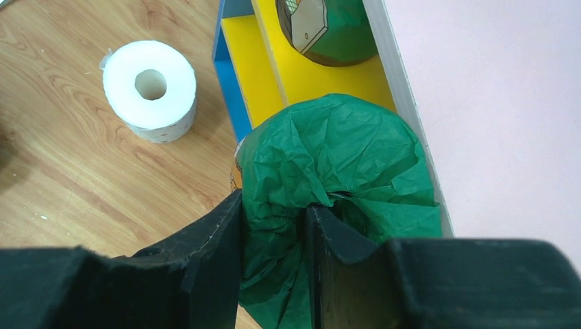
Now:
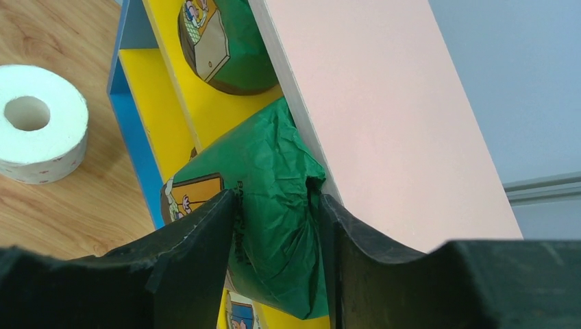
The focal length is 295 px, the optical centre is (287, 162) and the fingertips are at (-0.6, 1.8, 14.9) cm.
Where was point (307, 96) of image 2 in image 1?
[417, 87]
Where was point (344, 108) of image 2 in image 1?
[461, 97]
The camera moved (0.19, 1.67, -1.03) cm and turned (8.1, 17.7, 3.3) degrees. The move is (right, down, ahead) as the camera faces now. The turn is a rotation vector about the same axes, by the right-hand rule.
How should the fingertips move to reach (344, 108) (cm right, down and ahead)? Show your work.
Match in image 1: (461, 97)
Lens distortion: small
With the camera's turn undone = (461, 97) rotated by (-8.1, -17.7, -3.3) degrees = (350, 139)
Parallax in y = 139 − 108 = 31 px
Pixels from centre = 139 − 162 = -23 px
Depth = (focal length × move down − pixels from centre × move ahead) / parallax = (295 × 1.67 − (-23) × (-1.03)) / 31 = (492.65 − 23.69) / 31 = 468.96 / 31 = 15.1 cm
Right of the camera = (x − centre x) × depth / focal length = (344 − 287) × 15.1 / 295 = 2.9 cm
Down from the camera = (y − centre y) × depth / focal length = (108 − 162) × 15.1 / 295 = -2.8 cm
Offset = (right, down, depth) − fingertips = (2.9, -2.8, 15.1) − (-0.6, 1.8, 14.9) = (3.5, -4.6, 0.2) cm
Between the fingers? no
